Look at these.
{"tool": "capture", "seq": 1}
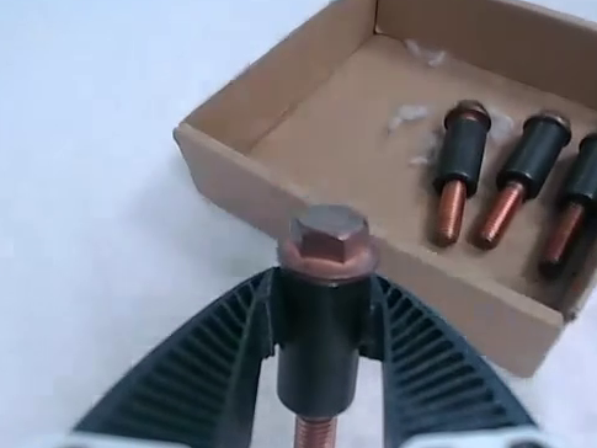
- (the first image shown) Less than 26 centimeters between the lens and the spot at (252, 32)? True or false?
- false
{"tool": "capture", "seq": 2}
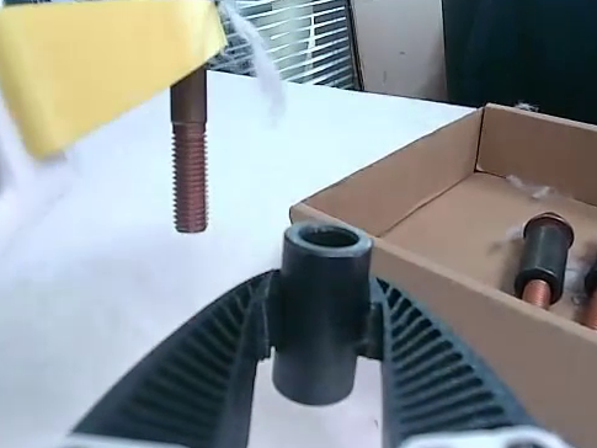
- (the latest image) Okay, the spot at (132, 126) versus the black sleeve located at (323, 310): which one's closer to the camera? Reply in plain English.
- The black sleeve located at (323, 310) is in front.
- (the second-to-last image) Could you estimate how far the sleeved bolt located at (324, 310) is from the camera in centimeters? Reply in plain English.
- 11.6 centimeters or so.
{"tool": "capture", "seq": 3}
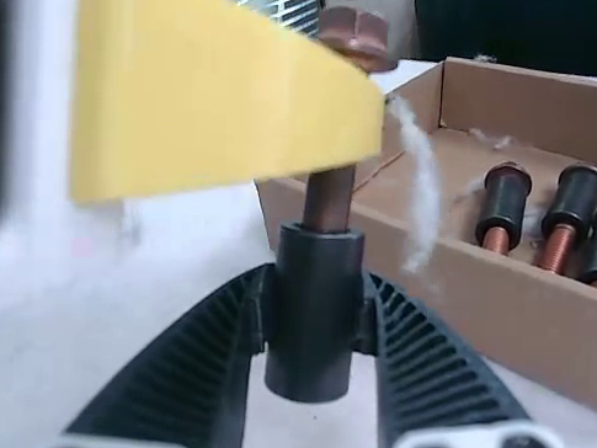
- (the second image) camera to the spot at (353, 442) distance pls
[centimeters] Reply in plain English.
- The spot at (353, 442) sits about 17.3 centimeters away.
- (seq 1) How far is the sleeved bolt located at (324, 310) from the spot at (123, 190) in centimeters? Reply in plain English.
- Roughly 17.0 centimeters.
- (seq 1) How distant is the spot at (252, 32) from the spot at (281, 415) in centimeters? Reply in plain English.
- Looks like 23.2 centimeters.
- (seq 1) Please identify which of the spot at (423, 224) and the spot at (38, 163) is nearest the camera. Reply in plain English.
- Should be the spot at (423, 224).
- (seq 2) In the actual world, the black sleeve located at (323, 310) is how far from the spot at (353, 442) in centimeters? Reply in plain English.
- roughly 7.4 centimeters
